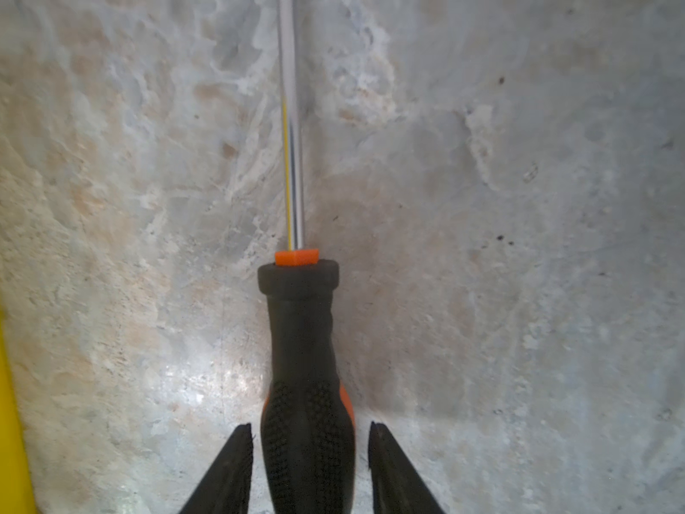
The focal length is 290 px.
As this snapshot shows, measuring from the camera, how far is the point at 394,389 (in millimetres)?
110

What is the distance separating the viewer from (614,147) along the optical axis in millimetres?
99

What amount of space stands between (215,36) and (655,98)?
133 mm

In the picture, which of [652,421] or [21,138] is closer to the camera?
[21,138]

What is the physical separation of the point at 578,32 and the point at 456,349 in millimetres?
97

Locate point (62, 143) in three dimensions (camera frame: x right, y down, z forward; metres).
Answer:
(-0.098, -0.037, 0.093)

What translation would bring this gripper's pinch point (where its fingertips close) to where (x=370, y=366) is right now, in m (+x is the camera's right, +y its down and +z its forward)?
(0.021, -0.016, 0.016)

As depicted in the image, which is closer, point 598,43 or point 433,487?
point 598,43

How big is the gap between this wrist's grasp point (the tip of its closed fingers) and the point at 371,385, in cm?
2.9

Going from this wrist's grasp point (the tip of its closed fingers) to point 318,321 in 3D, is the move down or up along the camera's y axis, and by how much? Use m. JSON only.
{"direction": "up", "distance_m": 0.036}

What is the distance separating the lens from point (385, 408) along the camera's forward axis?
0.363ft

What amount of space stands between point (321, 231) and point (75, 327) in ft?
0.338

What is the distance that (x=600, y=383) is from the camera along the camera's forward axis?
0.111m

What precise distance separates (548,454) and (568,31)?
0.438 feet

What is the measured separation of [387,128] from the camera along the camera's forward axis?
9.6cm

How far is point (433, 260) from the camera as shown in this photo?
0.103 metres

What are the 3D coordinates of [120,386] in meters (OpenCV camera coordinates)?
(-0.090, 0.049, 0.107)

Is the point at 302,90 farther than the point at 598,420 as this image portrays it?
No

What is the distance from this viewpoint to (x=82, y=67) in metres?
0.089

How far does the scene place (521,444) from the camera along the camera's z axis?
11.4cm

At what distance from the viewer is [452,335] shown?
0.107 m

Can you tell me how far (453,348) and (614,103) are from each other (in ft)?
0.279

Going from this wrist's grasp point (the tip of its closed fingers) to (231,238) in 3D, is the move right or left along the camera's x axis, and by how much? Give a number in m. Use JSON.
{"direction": "left", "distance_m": 0.029}

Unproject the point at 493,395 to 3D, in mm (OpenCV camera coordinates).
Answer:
(55, 48, 111)

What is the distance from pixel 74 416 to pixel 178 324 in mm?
64
